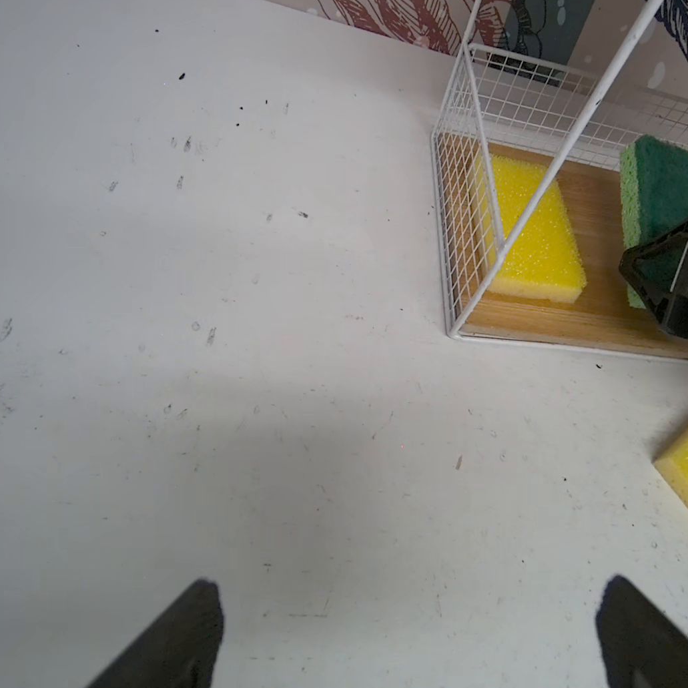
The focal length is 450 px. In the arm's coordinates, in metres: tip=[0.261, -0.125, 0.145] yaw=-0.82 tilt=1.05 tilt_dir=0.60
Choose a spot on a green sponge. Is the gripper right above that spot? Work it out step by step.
Green sponge: pixel (666, 185)
Where the gripper would land: (324, 627)
Offset right in the picture ~ 0.205 m
Offset up in the picture ~ 0.244 m
Picture right, in the arm's axes = (cos(yaw), sin(yaw)) = (cos(-0.82), sin(-0.82)) = (0.682, -0.731)
Picture up, in the arm's axes = (-sin(yaw), cos(yaw)) = (0.731, 0.682)
Move = offset right * picture right + offset up * picture up = 0.205 * (0.682, -0.731) + 0.244 * (0.731, 0.682) = (0.318, 0.017) m
New position = tip + move = (0.261, -0.125) + (0.318, 0.017) = (0.579, -0.108) m
Distance to move = sqrt(0.318**2 + 0.017**2) = 0.318 m
Lined up (within 0.02 m)? 0.318 >= 0.02, so no
